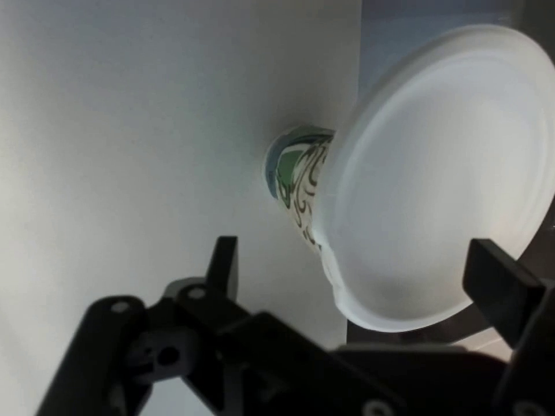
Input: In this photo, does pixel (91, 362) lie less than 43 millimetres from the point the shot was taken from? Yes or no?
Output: No.
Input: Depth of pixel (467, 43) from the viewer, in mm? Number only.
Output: 160
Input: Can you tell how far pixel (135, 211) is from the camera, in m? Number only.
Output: 0.276
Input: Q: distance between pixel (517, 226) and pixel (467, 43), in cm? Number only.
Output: 11.3
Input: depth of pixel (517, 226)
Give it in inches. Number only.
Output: 9.0
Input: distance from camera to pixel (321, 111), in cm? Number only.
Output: 30.2
